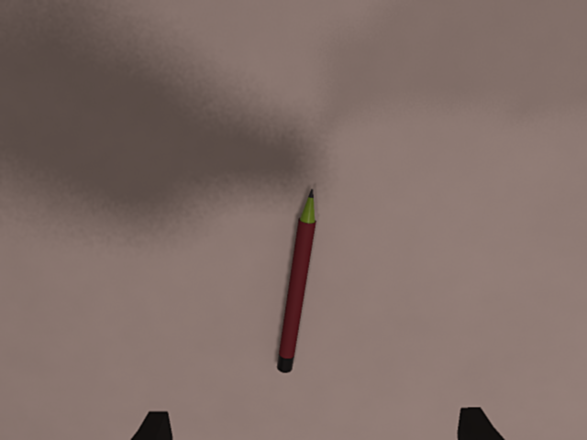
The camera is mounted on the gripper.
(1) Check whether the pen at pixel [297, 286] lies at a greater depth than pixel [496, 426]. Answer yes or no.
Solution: no
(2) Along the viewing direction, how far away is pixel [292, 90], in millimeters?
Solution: It's 218 mm away.
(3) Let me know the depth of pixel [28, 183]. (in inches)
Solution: About 9.4 in from the camera.
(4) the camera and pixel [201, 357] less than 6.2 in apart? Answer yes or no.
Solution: no
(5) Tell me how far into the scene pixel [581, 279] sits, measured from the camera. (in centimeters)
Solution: Looks like 24.7 cm.
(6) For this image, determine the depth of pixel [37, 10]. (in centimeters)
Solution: Estimated at 21.0 cm.
